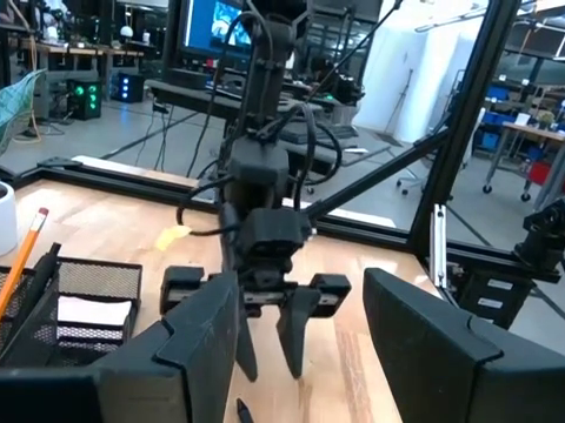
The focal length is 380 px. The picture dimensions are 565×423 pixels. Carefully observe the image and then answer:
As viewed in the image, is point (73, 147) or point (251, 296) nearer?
point (251, 296)

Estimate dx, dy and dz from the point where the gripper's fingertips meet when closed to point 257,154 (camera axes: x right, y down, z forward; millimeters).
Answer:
(-30, -76, 264)

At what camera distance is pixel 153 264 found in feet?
1.650

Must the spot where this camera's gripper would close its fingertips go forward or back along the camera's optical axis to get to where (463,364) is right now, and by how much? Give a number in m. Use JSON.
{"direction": "back", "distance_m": 0.047}

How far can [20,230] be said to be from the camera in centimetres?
50.7

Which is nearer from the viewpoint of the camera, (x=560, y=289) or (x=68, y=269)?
(x=68, y=269)

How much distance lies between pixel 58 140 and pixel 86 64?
4.350ft

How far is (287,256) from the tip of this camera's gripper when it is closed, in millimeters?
259

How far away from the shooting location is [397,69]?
4929 mm

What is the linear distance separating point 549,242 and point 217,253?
60.9 cm

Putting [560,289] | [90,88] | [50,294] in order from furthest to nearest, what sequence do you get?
[90,88] > [560,289] > [50,294]

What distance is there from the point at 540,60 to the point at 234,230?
5867 millimetres

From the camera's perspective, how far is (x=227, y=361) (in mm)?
87

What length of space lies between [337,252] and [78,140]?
12.512ft

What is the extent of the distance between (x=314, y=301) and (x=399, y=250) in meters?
0.412

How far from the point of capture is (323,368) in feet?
1.287

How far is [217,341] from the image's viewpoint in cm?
7.7

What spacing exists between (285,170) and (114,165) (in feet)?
1.878

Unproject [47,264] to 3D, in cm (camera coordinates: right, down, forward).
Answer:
(-17.4, 4.0, 27.1)

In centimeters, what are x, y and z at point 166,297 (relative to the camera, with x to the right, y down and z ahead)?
(-10.3, 7.6, 33.0)

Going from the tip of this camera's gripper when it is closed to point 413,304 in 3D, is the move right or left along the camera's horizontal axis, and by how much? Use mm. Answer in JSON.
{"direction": "right", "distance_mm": 23}

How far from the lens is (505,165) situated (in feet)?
17.351

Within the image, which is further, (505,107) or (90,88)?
(505,107)

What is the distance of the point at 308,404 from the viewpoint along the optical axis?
1.129 ft

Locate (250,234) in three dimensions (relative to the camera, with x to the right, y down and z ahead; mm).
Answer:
(-29, 21, 341)

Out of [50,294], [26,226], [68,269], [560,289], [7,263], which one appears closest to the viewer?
[50,294]

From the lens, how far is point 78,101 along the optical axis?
4337 mm
